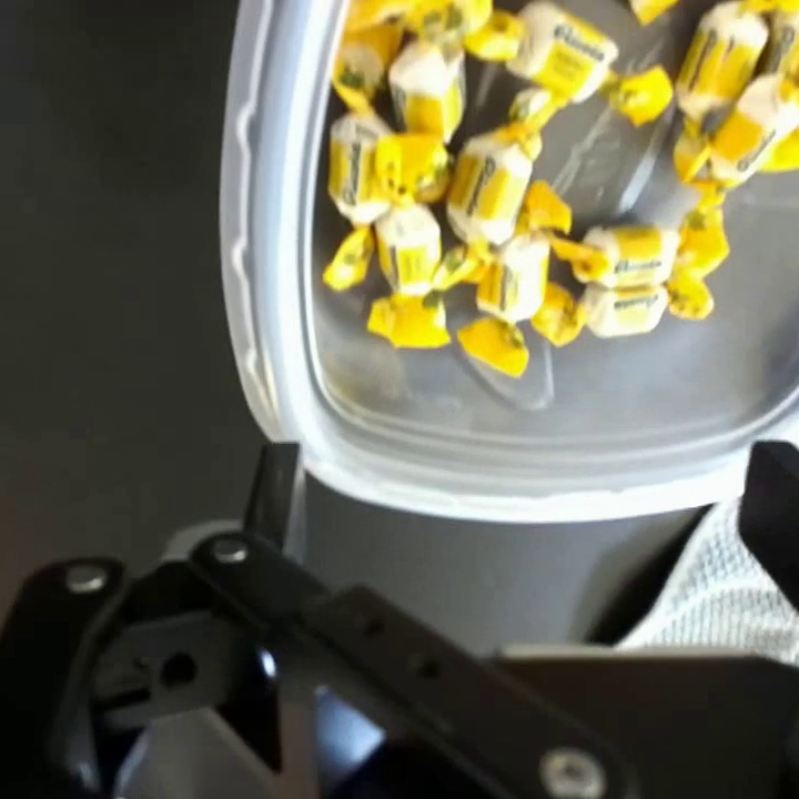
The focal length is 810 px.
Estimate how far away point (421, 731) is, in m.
0.076
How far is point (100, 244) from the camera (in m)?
0.195
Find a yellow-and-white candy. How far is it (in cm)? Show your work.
Location: (427, 70)
Edge pixels: (391, 90), (464, 90)
Apparent span = 464 - 391 = 73 px
True span ≈ 1.6 cm
Distance from the camera = focal length × true span / apparent span = 810 × 1.6 / 73 = 17.8 cm
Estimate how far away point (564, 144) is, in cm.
20.5
